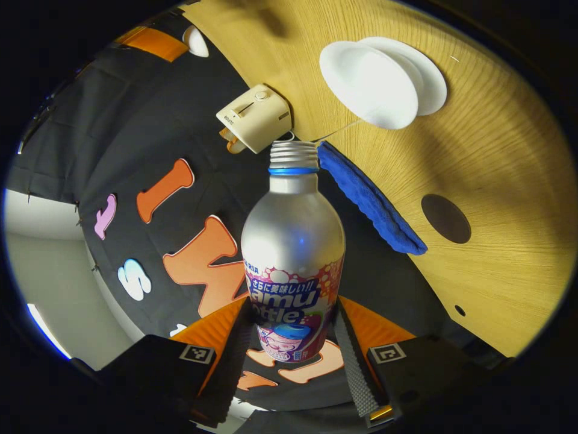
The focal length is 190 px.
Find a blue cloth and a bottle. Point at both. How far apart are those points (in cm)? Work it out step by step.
Blue cloth: pixel (363, 193), depth ≈ 35.6 cm
Bottle: pixel (293, 239), depth ≈ 8.7 cm
Gap in the image plane ≈ 16.0 cm
Depth gap = 35.6 − 8.7 = 26.9 cm
Straight-line distance = √(gap in the image plane² + depth gap²) = √(16.0² + 26.9²) = 31.3 cm
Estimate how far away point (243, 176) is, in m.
0.577
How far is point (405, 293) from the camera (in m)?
0.432
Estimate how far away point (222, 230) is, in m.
0.541
